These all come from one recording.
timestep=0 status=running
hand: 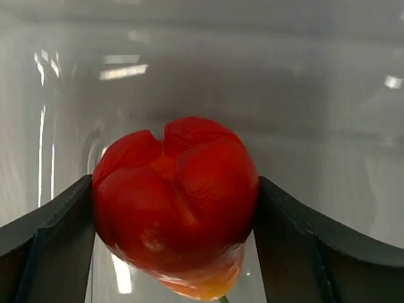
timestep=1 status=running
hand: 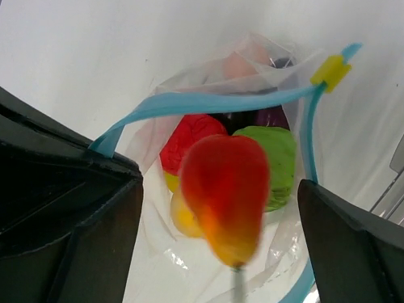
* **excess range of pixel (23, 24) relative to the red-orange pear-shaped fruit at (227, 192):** 35cm.
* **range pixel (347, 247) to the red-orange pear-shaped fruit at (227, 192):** 9cm.
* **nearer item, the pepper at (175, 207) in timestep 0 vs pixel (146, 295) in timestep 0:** The pepper at (175, 207) in timestep 0.
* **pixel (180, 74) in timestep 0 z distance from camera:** 16cm.
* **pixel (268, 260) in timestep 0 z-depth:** 12cm.
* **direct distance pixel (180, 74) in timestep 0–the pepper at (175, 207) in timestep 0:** 7cm.
